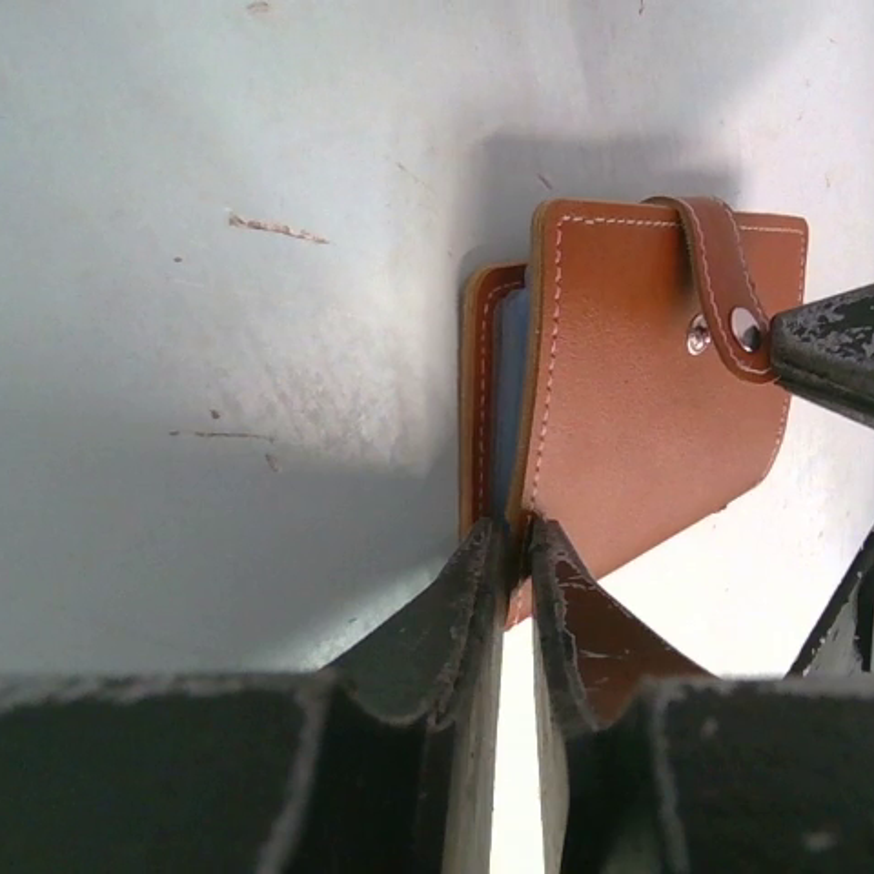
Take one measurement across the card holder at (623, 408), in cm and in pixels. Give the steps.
True size ≈ 7.8 cm
Edges: (608, 573), (642, 205)
Apparent size = √((642 − 608)² + (573 − 205)²) = 370 px
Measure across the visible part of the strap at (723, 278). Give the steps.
True size ≈ 4.1 cm
Edges: (685, 196), (770, 381)
Apparent size = √((770 − 685)² + (381 − 196)²) = 204 px
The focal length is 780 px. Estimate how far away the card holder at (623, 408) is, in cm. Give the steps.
Distance from the camera = focal length × true size ÷ apparent size = 780 × 7.8 ÷ 370 = 16.4 cm
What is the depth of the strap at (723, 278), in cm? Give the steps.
Distance from the camera = focal length × true size ÷ apparent size = 780 × 4.1 ÷ 204 = 15.7 cm
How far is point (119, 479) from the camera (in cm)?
9.7
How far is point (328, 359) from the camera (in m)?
0.12
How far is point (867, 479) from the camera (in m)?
0.38
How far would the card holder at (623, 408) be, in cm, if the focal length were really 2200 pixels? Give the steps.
Distance from the camera = focal length × true size ÷ apparent size = 2200 × 7.8 ÷ 370 = 46.4 cm
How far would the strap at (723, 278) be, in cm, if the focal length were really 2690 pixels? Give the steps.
Distance from the camera = focal length × true size ÷ apparent size = 2690 × 4.1 ÷ 204 = 54.1 cm
